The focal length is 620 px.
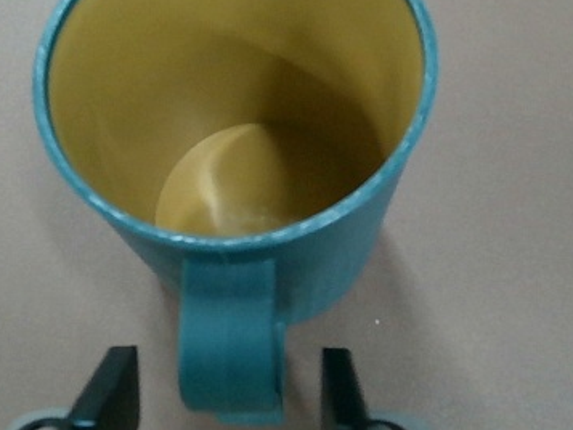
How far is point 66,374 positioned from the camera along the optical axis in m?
0.20

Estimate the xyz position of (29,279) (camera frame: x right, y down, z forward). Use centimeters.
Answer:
(-8.6, 2.2, 20.8)

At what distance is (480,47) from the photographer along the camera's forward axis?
23.9cm

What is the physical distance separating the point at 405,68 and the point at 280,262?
5.6 centimetres

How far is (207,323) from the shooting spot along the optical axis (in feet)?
0.37

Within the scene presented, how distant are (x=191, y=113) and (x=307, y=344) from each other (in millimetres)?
83

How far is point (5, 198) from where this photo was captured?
21.9 centimetres

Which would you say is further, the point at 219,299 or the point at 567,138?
the point at 567,138

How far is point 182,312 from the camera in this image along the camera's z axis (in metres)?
0.12

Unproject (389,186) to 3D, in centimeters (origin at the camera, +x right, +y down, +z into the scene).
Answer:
(2.0, -0.6, 12.2)

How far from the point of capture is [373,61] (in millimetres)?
161

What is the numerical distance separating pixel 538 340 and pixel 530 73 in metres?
0.10

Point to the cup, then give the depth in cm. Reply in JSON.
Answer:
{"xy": [239, 114], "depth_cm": 21.9}

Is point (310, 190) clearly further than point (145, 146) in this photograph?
Yes

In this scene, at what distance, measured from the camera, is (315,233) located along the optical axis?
110mm

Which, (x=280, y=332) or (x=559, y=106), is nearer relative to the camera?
(x=280, y=332)

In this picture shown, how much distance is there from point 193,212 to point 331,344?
6.4 cm

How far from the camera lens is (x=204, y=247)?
10.9 centimetres
